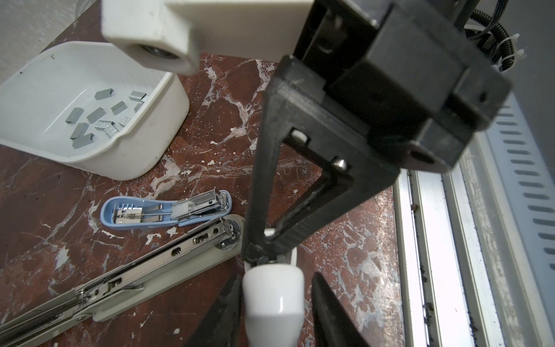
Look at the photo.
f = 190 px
> Report the depth value at pixel (153, 245).
(a) 0.314 m
(b) 0.203 m
b
> how far away is the small white stapler at (273, 294) from the camera in this shot
(a) 0.087 m
(b) 0.183 m
a
> Is the white tray at (135, 156) or is pixel (418, 226) the farther one from the camera?
(a) pixel (418, 226)
(b) the white tray at (135, 156)
b
> between pixel (274, 163) and the aluminium rail at (435, 240) which is further from camera
(a) the aluminium rail at (435, 240)
(b) pixel (274, 163)
a
